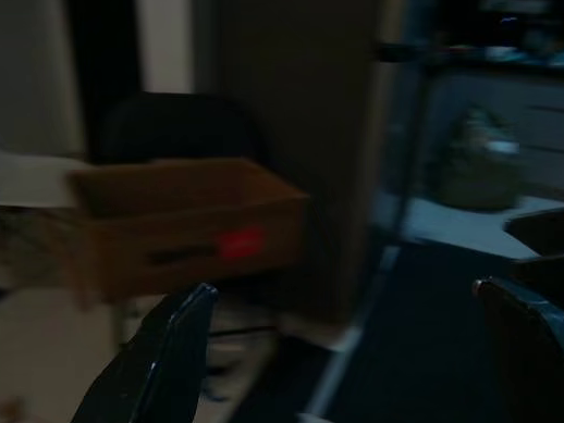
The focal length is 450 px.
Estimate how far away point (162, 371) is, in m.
0.073
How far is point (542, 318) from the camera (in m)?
0.081
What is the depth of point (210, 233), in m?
0.871
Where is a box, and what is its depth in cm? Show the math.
Position in the image: (169, 225)
Opposite edges: (86, 238), (306, 199)
Size in pixels = √((306 - 86)² + (238 - 199)²) = 223 px
True size ≈ 43.0 cm
Distance from the camera = focal length × true size / size in pixels = 450 × 43.0 / 223 = 86.8 cm
